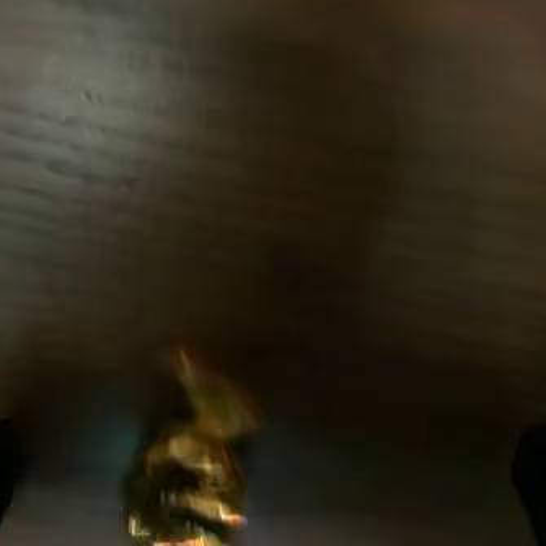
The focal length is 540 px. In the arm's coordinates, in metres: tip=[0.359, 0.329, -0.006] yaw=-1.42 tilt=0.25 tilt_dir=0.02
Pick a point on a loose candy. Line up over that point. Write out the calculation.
Loose candy: at (186, 465)
Where the gripper would land: (271, 413)
Gap right in the image ≈ -0.015 m
Gap up in the image ≈ -0.006 m
Image right, in the arm's axes = (cos(yaw), sin(yaw)) = (cos(-1.42), sin(-1.42)) = (0.150, -0.989)
Image up, in the arm's axes = (-sin(yaw), cos(yaw)) = (0.989, 0.150)
Move = gap right * image right + gap up * image up = -0.015 * (0.150, -0.989) + (-0.006) * (0.989, 0.150) = (-0.008, 0.014) m
New position = tip + move = (0.359, 0.329) + (-0.008, 0.014) = (0.351, 0.343) m
Distance to move = sqrt((-0.008)^2 + 0.014^2) = 0.016 m
Lined up already (within 0.02 m)? 0.016 < 0.02, so yes
